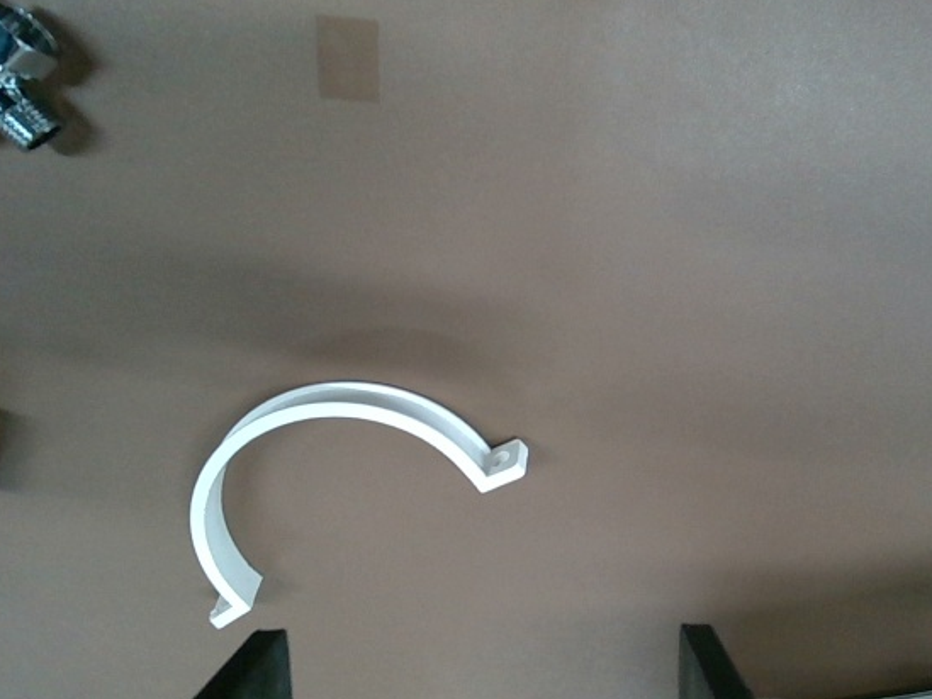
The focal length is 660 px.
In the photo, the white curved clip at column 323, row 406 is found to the left of the gripper.
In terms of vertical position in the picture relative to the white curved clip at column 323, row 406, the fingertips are further down.
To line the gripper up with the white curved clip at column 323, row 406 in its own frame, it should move 8.6 cm to the left and 4.2 cm up.
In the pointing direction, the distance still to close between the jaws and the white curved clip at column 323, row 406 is 14.5 cm.
